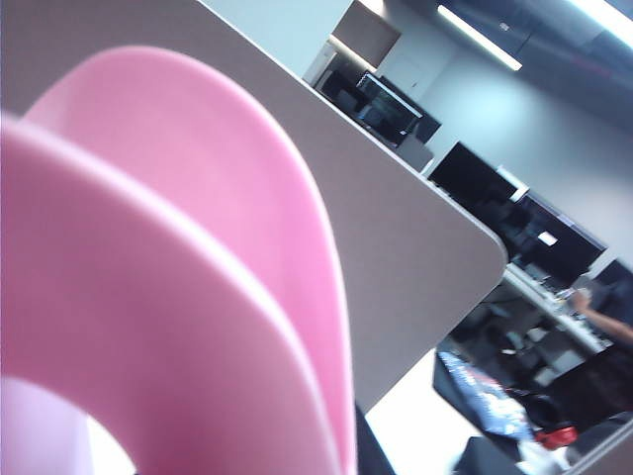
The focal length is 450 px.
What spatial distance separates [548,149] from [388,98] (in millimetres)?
2231

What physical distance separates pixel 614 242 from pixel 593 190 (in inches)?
21.17

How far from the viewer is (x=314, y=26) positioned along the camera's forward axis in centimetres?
208.0

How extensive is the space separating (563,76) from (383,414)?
486.7 centimetres

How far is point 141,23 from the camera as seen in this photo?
48.4 cm

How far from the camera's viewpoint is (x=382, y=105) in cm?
336.3

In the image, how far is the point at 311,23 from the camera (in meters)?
2.06

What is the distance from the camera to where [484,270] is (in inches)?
17.92

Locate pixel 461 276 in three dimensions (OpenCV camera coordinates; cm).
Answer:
(14.2, 4.1, 46.1)

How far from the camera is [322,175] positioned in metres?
0.47

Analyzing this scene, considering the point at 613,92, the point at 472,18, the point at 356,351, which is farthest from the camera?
the point at 472,18

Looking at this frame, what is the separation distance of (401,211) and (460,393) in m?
0.68

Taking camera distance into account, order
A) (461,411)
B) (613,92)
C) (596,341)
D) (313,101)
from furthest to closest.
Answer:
(613,92)
(596,341)
(461,411)
(313,101)

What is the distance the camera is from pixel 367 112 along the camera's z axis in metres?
3.38

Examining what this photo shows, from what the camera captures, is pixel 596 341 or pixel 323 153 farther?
pixel 596 341

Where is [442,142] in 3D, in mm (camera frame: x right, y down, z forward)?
(1395, -1090, 5221)

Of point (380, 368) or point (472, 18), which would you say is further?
point (472, 18)

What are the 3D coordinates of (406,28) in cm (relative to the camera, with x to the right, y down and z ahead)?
(99.8, -247.5, 538.2)

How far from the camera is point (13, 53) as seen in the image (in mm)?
535

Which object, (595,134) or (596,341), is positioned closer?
(596,341)

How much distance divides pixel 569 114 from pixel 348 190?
490.9 cm

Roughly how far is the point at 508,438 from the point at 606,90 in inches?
178.63

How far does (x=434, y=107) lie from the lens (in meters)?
5.28
